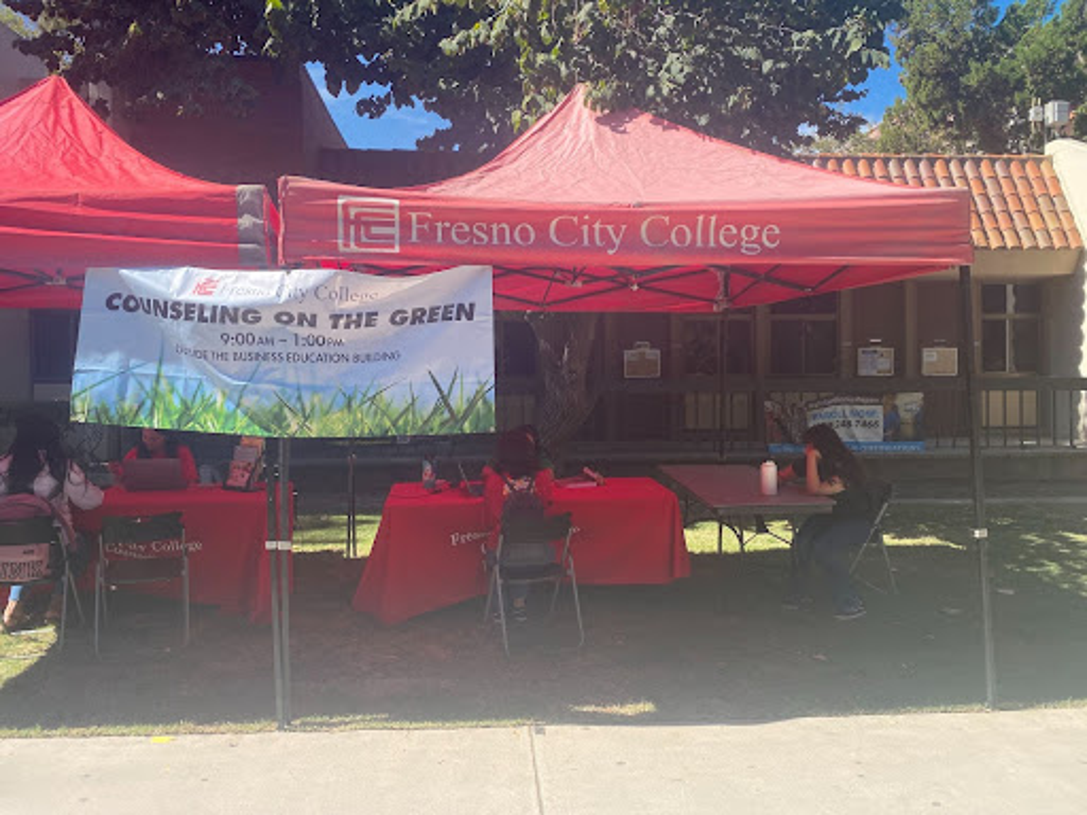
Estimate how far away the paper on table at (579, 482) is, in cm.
671.9
